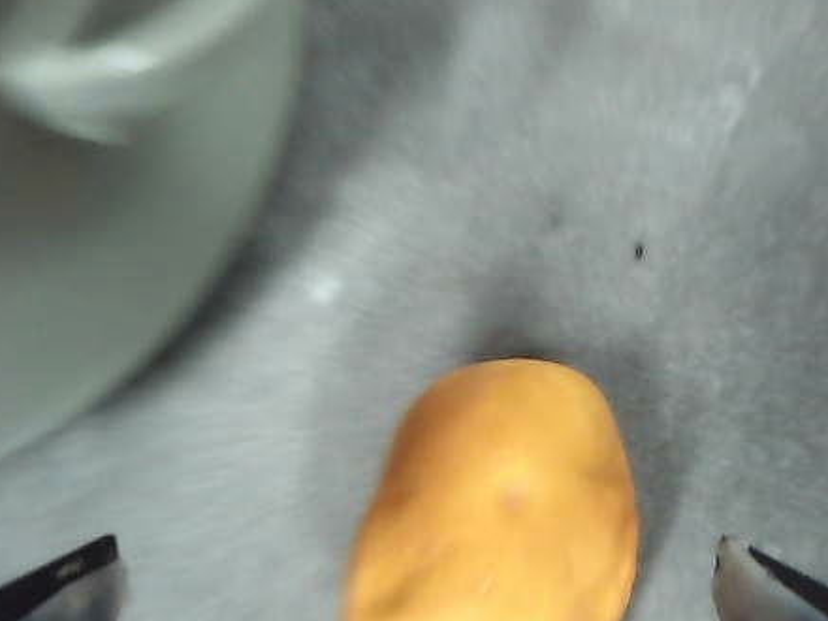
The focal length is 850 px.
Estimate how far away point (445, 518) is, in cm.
17.7
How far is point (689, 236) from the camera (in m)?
0.231
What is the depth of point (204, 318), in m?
0.247
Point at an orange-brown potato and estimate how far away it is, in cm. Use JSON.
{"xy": [493, 557], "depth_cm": 17.0}
